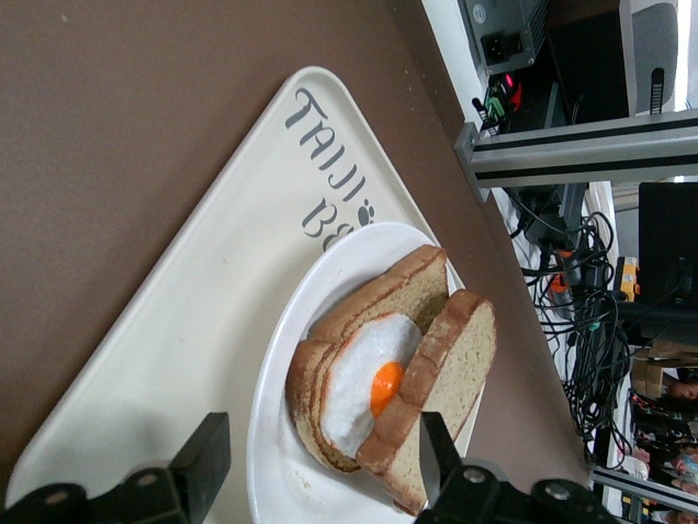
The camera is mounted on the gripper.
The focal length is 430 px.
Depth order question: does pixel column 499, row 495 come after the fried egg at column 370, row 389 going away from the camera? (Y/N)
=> N.
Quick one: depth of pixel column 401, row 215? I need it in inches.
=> 13.3 in.
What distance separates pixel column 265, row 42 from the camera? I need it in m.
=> 0.229 m.
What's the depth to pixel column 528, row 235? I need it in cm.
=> 61.2 cm.
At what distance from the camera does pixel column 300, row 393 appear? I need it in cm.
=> 23.1 cm.
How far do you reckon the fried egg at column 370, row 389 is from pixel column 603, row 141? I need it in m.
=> 0.289 m.
